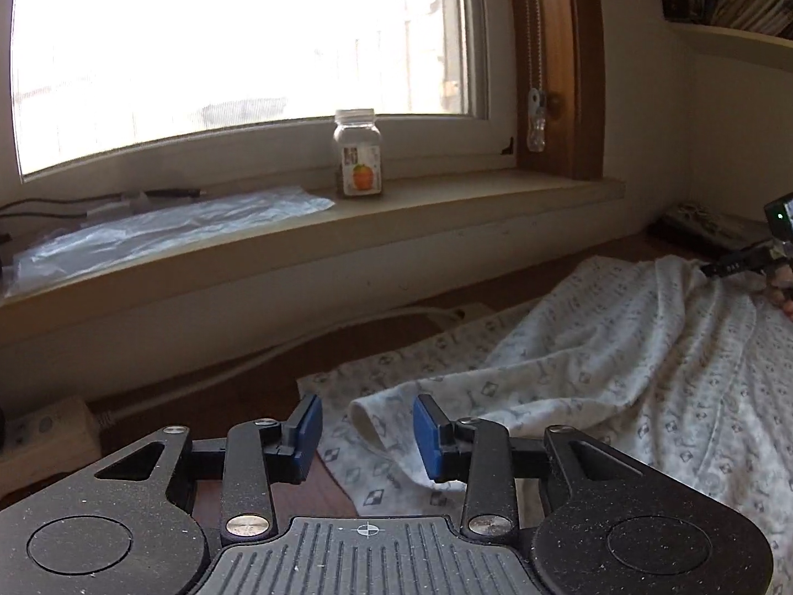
the jar grip opening	4.0 cm
depth of the plastic sheet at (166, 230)	28.4 cm
Euclidean the plastic sheet–the jar at (358, 153)	18.3 cm
estimated depth of the power strip	19.3 cm
